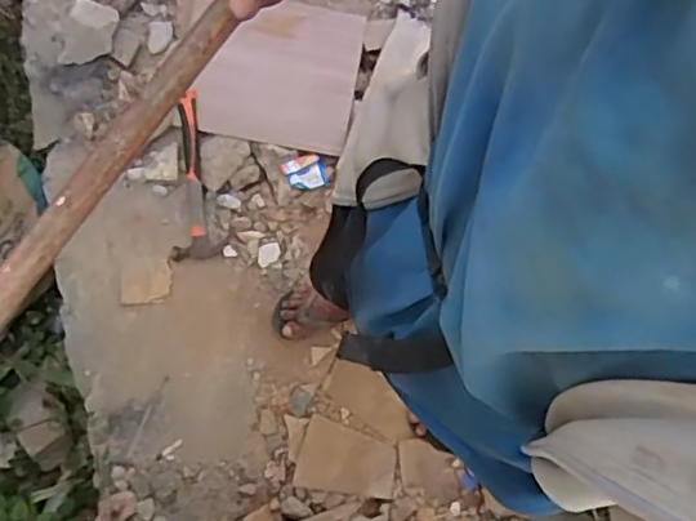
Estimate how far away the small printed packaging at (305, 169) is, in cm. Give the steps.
Opposite edges: (286, 180), (323, 162)
Real size ~ 8.4 cm
Apparent size = sqrt((323 - 286)**2 + (180 - 162)**2) = 41 px
Focal length ~ 730 px
Depth = focal length * real size / apparent size = 730 * 8.4 / 41 = 149.6 cm
